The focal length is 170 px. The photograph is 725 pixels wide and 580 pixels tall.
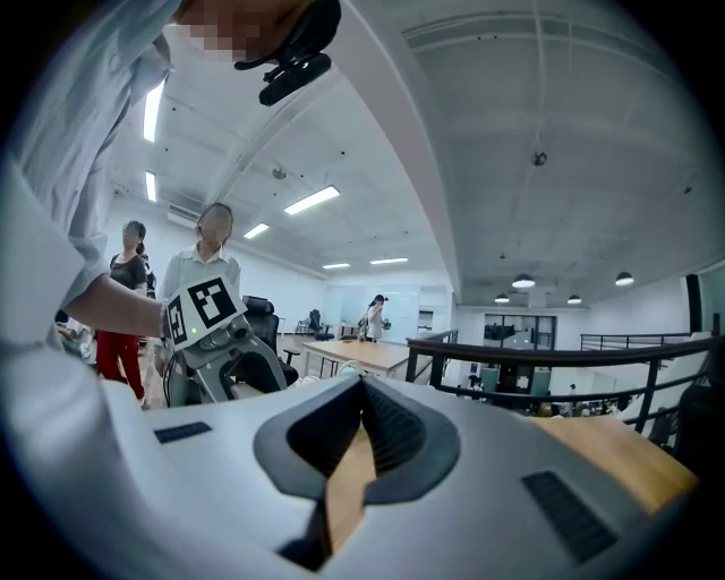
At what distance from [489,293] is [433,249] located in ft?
8.86

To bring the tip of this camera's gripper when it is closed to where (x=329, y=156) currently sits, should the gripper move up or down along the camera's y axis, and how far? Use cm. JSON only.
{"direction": "up", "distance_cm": 227.7}

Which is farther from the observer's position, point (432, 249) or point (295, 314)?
point (295, 314)

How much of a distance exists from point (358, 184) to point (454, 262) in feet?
7.65

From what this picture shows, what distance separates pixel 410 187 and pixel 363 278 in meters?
3.64

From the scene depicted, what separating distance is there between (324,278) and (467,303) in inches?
220.05

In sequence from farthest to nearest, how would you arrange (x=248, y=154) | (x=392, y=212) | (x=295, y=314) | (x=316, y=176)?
(x=295, y=314), (x=392, y=212), (x=316, y=176), (x=248, y=154)

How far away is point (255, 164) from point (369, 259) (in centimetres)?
456.6

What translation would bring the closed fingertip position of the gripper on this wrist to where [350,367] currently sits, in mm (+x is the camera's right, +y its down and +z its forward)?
(-41, 196, 399)

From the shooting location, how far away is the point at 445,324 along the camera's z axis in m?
4.91

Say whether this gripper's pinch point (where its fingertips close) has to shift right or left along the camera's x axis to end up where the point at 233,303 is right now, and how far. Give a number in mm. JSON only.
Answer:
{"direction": "left", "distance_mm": 165}

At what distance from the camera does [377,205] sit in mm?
3625

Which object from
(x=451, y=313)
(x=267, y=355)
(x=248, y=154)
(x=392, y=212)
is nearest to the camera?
(x=267, y=355)

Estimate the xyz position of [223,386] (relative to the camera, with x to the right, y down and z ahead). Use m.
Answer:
(-0.166, 0.115, 0.148)

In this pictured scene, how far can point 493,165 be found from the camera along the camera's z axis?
1.90 meters

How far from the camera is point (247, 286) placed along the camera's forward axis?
16.559ft

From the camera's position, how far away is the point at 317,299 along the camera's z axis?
6.87 m

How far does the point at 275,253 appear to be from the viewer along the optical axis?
570.1cm

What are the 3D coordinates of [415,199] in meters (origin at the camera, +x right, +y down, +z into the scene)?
(1.038, -1.867, 3.287)

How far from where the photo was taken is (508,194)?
2299 millimetres

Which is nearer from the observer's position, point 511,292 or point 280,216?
point 280,216

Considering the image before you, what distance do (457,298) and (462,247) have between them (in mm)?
2044

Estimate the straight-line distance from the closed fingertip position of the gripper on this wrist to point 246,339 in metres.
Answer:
0.19

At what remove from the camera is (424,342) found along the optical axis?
2.902ft

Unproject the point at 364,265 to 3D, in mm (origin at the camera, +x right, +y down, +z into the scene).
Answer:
(-63, -840, 6241)

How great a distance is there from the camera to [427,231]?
435.2cm
